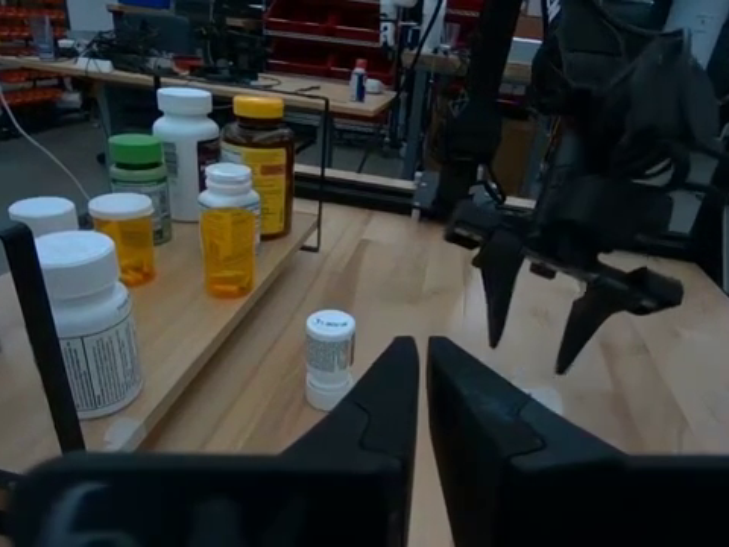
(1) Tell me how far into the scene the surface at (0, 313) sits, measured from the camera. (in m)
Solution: 0.359 m.
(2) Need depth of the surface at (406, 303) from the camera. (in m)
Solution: 0.513 m.
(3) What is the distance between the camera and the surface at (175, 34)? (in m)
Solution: 2.995 m.
